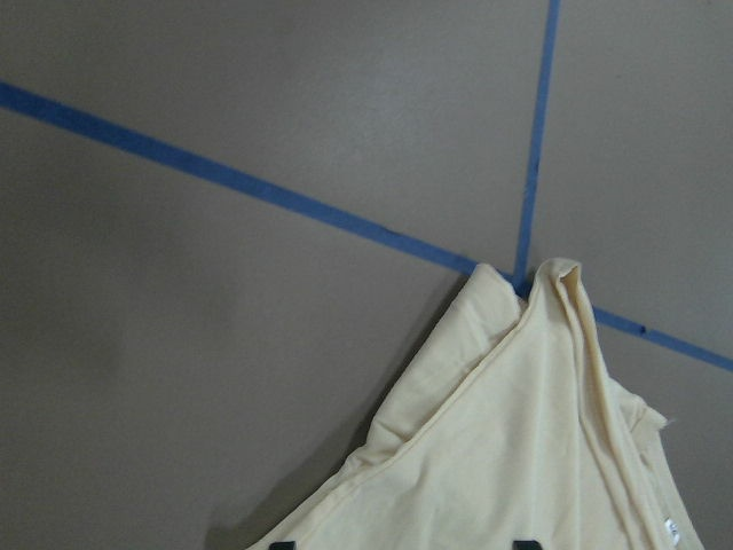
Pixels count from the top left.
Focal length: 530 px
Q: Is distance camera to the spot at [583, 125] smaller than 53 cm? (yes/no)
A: Yes
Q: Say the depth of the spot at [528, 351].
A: 30.0 cm
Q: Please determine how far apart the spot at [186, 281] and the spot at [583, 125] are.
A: 28.7 cm
